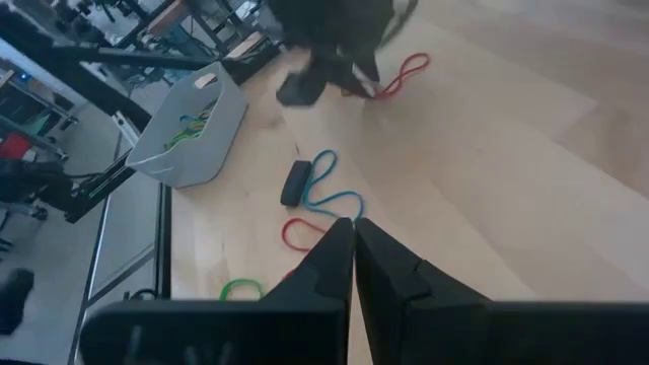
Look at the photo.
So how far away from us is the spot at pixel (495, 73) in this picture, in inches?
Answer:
13.0 inches
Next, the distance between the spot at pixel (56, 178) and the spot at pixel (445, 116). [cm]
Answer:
74.3 centimeters
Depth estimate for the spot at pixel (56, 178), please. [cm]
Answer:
65.9 centimeters
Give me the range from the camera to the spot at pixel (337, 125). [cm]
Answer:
41.9 centimeters
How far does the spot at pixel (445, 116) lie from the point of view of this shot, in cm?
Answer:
33.4 centimeters
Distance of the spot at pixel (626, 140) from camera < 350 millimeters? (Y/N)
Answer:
Y
